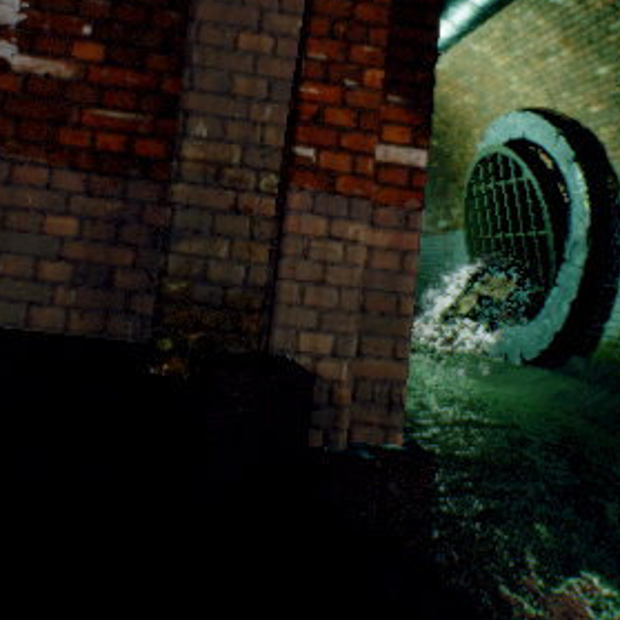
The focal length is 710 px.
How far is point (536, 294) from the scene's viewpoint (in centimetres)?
956

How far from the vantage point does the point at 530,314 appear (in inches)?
389

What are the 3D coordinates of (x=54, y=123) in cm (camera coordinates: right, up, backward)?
(-105, 76, -276)

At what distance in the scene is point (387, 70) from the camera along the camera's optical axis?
3.09 m

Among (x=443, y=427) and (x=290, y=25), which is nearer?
(x=290, y=25)

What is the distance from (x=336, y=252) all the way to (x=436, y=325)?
403 inches

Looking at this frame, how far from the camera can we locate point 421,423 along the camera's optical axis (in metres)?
7.20

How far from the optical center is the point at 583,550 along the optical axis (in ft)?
13.7

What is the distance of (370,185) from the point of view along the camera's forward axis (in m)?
2.95

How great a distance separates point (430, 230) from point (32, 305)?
11595 millimetres

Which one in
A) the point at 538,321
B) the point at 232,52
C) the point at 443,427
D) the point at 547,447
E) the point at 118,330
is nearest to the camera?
the point at 232,52

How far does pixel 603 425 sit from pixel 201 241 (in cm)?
559

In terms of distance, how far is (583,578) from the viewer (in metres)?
3.74

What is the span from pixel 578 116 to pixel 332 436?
7083mm

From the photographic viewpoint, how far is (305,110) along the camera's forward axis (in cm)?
287

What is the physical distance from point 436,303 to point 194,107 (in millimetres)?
10976

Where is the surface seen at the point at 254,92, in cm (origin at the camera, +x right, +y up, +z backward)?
(-22, 87, -273)

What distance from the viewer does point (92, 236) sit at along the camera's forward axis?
283cm

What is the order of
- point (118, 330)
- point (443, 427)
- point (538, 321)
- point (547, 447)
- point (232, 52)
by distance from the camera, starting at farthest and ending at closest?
point (538, 321) → point (443, 427) → point (547, 447) → point (118, 330) → point (232, 52)

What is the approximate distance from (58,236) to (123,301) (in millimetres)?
368

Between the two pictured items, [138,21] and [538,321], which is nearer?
[138,21]

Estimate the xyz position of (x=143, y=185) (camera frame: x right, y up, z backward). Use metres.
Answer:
(-0.69, 0.52, -2.85)

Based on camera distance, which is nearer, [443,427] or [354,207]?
[354,207]
